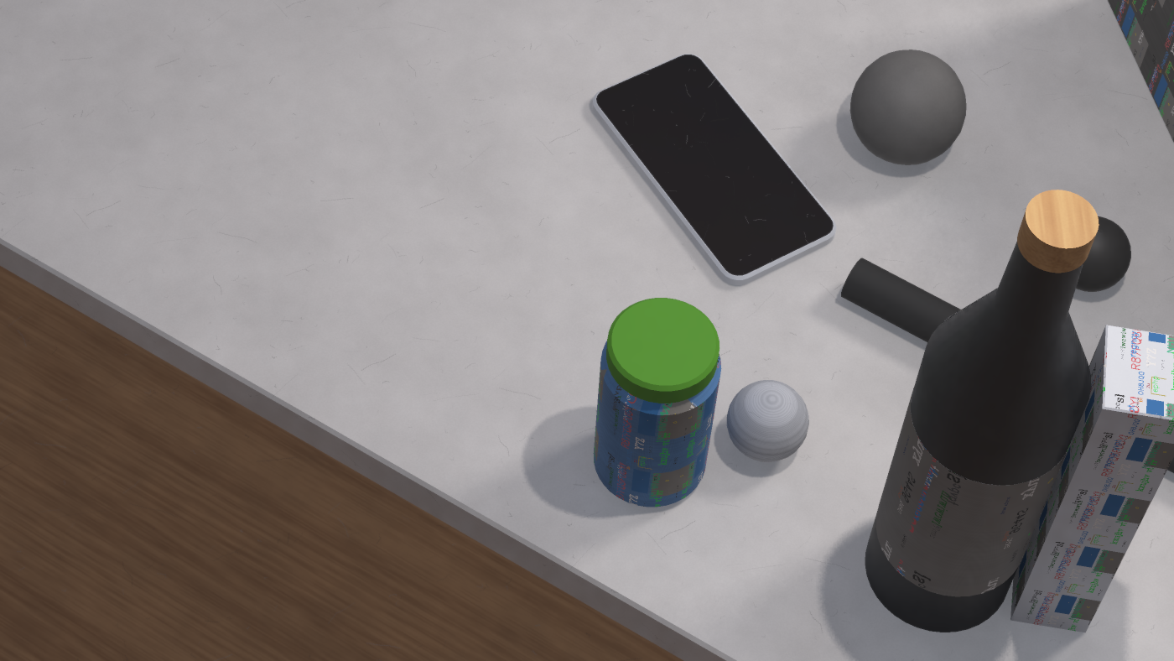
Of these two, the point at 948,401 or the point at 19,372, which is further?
the point at 19,372

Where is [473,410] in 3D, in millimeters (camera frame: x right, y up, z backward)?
(-61, -43, -1195)

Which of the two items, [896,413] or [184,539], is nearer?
[896,413]

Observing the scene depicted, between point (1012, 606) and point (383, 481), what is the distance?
0.339 m

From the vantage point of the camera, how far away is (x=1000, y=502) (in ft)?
3.348

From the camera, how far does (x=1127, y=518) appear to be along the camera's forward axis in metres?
1.037

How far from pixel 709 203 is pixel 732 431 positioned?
16.5cm

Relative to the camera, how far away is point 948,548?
3.480 ft

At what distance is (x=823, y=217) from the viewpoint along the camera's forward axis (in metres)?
1.267

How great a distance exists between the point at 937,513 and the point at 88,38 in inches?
23.94

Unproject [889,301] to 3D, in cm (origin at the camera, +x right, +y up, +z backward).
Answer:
(16.7, 1.6, -121.9)

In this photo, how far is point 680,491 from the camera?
115.4 cm

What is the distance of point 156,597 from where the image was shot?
1.905 meters

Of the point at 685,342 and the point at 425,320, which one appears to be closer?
the point at 685,342

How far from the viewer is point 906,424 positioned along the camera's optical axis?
3.408ft

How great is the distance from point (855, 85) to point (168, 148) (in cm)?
40.1

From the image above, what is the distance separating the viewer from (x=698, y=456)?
1137 mm
